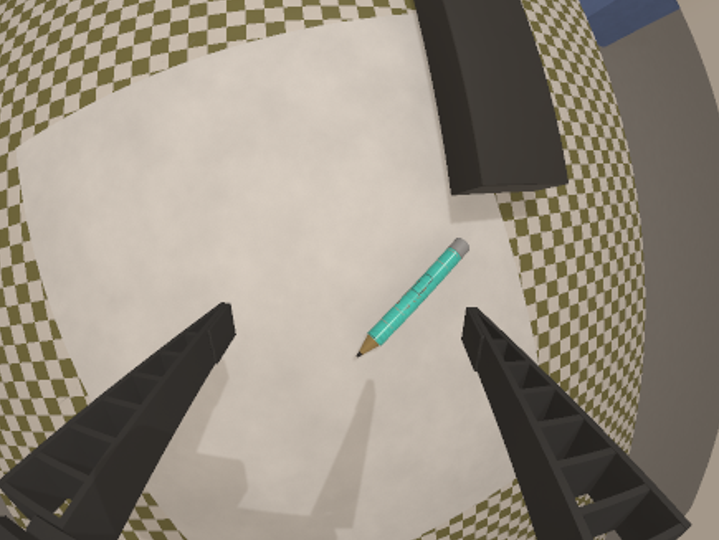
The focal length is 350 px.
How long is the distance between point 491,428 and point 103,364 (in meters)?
0.354

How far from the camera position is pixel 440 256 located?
0.273 metres

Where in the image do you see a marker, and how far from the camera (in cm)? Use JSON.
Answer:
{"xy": [415, 296], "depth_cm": 26.2}

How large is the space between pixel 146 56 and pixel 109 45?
4.4 cm

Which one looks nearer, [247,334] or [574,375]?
[247,334]

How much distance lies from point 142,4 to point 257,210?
0.230 metres

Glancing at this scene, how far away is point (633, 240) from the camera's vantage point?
1.167 feet

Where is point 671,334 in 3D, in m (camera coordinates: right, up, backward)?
(2.155, -0.480, -1.700)

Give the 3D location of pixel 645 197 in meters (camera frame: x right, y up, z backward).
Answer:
(1.683, 0.402, -1.533)

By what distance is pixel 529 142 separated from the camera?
0.802 feet

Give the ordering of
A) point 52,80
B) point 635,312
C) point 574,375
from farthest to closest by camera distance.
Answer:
point 635,312, point 574,375, point 52,80

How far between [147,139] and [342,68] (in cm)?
16.6

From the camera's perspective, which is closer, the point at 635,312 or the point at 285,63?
the point at 285,63

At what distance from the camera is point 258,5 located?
9.08 inches

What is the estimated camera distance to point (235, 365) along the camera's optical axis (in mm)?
244

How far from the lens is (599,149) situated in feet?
1.090

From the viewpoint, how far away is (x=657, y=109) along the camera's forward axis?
159.6cm

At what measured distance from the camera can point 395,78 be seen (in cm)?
26.4

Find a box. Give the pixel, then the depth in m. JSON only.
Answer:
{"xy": [486, 81], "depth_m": 0.232}
